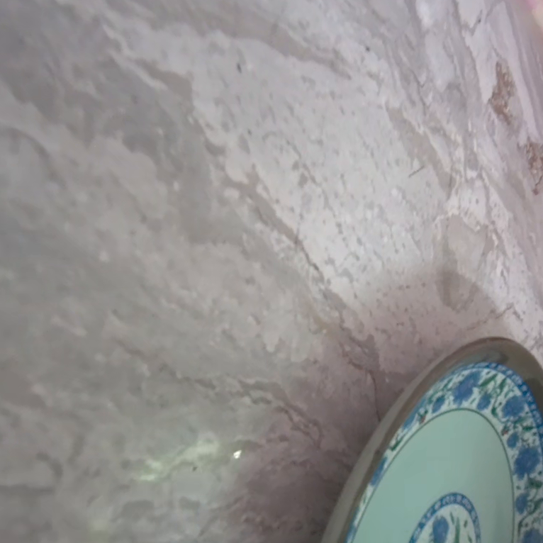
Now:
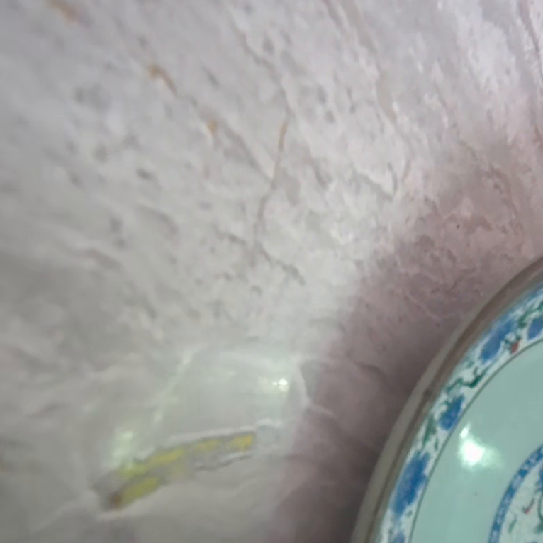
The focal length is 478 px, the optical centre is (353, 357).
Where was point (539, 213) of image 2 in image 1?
[343, 398]
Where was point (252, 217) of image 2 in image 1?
out of view
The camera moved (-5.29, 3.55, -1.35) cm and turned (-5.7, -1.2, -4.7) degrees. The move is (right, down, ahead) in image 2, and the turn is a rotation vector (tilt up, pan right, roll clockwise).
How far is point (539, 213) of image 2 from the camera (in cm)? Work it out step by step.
In image 1: (343, 398)
Lens distortion: small, but non-square pixels can throw off triangulation
Estimated depth ~ 13.5 cm
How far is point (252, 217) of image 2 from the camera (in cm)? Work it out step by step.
In image 1: out of view, so can't triangulate
Estimated depth ~ 6.9 cm
